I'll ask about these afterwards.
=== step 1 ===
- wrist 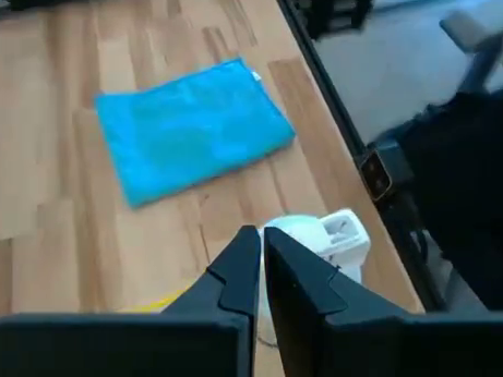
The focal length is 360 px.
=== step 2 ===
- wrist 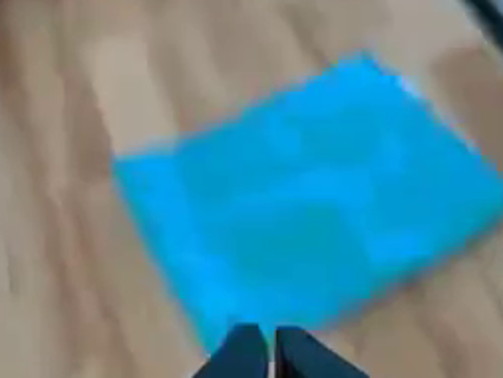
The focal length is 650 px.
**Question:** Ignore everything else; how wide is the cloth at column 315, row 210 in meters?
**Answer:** 0.206

